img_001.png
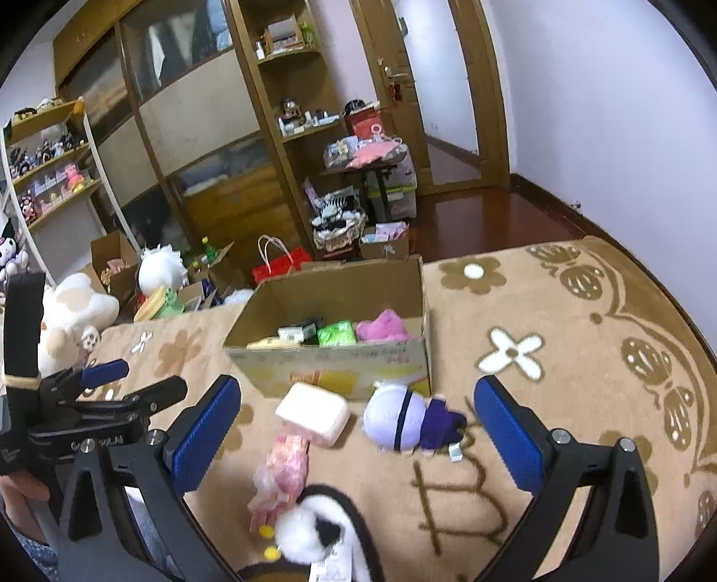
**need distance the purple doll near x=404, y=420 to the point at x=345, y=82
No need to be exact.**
about 189 centimetres

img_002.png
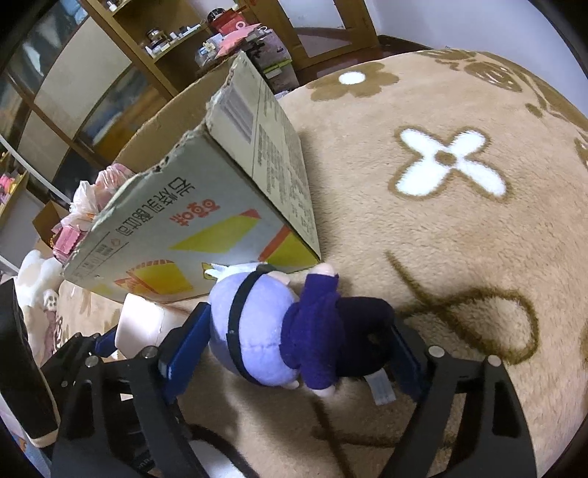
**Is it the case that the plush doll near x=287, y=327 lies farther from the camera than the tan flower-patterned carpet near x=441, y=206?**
no

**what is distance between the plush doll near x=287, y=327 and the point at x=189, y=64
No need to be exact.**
about 148 centimetres

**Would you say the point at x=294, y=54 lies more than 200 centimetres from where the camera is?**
no

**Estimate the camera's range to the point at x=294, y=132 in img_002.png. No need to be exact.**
about 19 centimetres

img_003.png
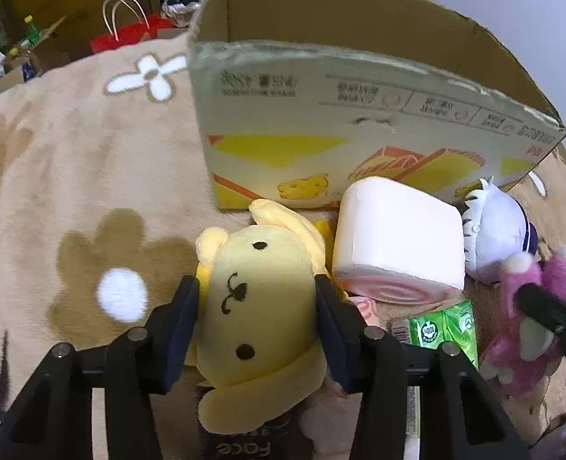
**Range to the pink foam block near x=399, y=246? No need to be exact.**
about 12 centimetres

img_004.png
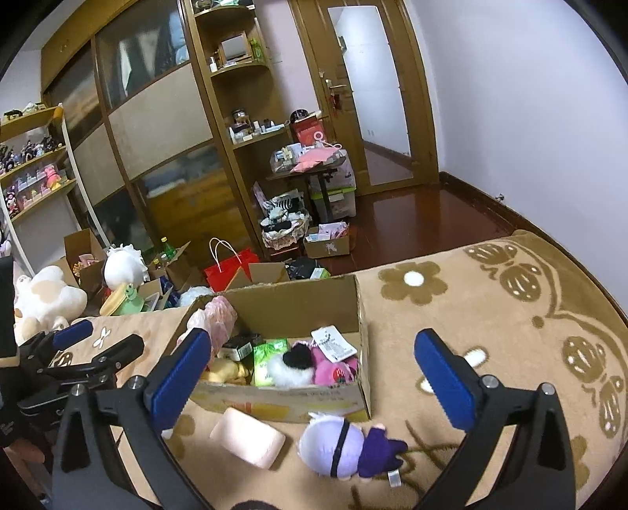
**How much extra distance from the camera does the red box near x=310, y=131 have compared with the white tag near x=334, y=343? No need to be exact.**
about 120 centimetres

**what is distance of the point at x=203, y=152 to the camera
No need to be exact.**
about 121 centimetres

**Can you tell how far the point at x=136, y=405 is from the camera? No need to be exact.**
about 5 centimetres

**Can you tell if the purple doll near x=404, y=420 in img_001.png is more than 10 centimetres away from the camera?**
yes

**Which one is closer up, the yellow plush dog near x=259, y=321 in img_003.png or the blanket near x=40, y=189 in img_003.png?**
the yellow plush dog

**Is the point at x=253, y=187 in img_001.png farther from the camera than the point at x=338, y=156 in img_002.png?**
yes

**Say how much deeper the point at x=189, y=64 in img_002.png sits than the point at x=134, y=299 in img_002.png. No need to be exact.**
about 76 centimetres

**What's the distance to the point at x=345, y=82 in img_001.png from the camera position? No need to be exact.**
about 142 centimetres

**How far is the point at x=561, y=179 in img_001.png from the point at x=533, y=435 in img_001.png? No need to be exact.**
about 186 centimetres

